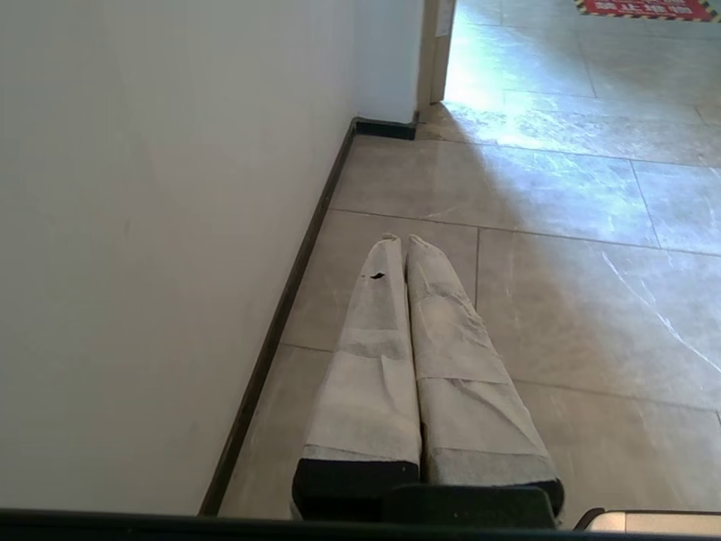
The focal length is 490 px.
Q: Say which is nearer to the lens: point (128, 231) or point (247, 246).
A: point (128, 231)
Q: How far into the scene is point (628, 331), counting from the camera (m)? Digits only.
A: 0.932
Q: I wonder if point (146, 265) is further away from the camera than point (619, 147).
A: Nope
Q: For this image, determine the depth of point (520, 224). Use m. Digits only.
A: 1.155
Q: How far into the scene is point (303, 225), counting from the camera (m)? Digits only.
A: 1.032
